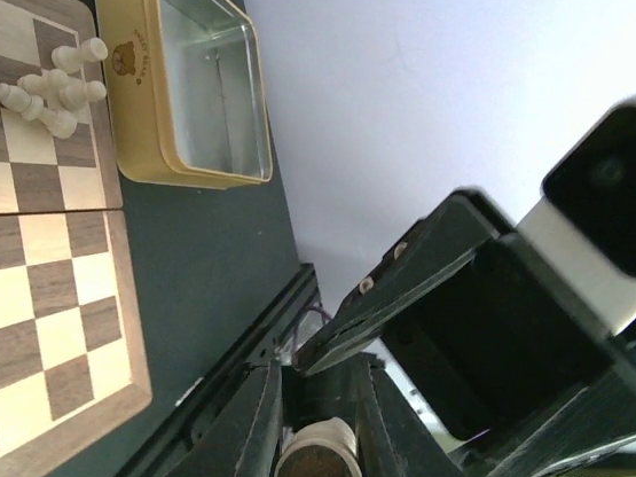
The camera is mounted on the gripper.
Guess how far the gold tin at (196,85) is from the lens. 48.0cm
Guess how far the board at (18,245) is from the lens. 24.3cm
Guess how far pixel (221,416) is from the lens. 6.9cm
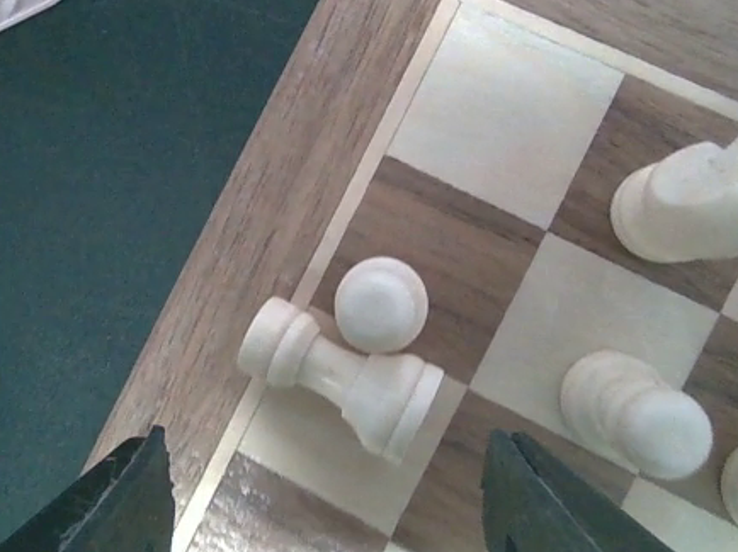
Guess how far pixel (497,180) is from the lens. 11.6cm
Guess how far the board at (281,213) is from the lens. 11.8cm
Guess how far pixel (342,99) is from the lens. 11.8cm
